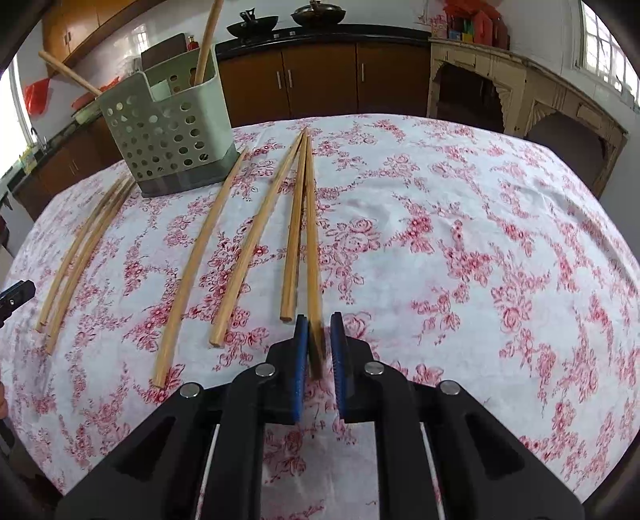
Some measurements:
- Which is at less depth: the chopstick at (312,236) or the spot at (503,322)?
- The spot at (503,322)
- I want to know how far the spot at (163,251) is from the camera. Give it in cm.
- 17.7 centimetres
- Where along the depth axis is the spot at (456,231), counting from the camera (cm)?
- 16.9 centimetres
